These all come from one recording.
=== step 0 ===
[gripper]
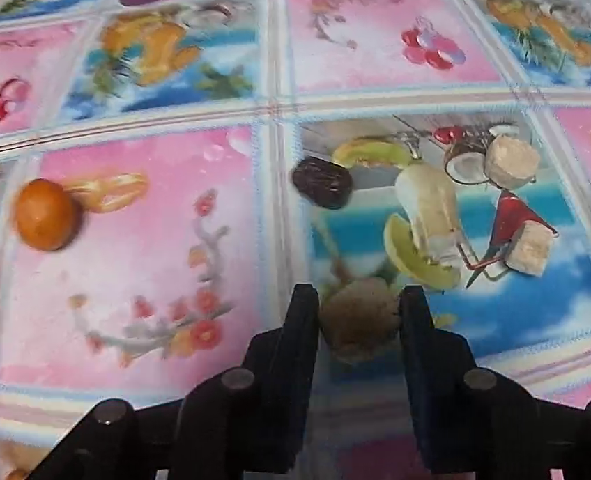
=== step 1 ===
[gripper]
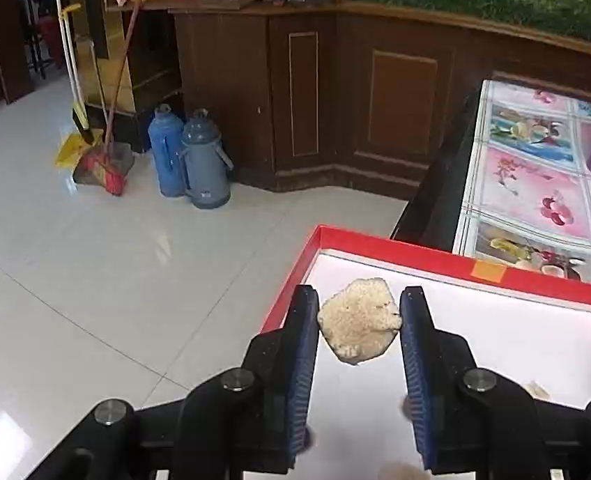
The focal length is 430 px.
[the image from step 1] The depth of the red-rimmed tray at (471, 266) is 30 cm.
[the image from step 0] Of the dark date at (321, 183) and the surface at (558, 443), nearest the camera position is the surface at (558, 443).
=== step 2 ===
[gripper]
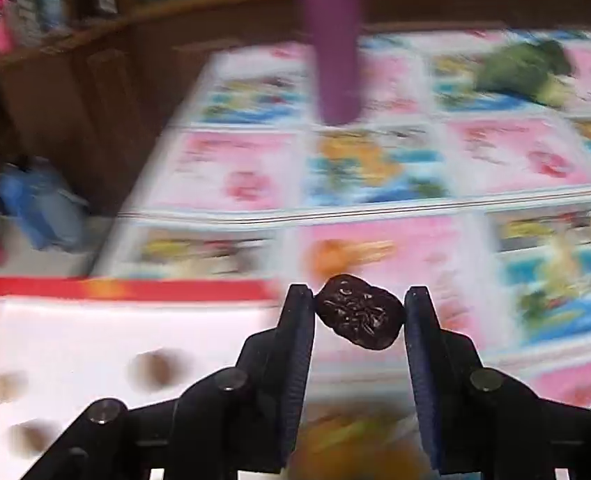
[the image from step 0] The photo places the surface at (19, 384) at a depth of 15 cm.
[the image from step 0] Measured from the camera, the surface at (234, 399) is 8 cm away.
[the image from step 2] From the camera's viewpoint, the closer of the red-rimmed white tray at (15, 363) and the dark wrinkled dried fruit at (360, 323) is the dark wrinkled dried fruit.
